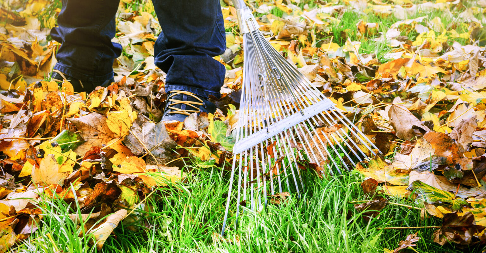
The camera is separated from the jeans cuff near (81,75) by 124.9 cm.
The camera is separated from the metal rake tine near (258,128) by 90.1 cm.
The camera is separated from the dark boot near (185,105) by 106.3 cm.
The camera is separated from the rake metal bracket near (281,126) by 91.2 cm.
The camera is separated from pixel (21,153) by 91.5 cm.
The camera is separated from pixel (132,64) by 148.1 cm.
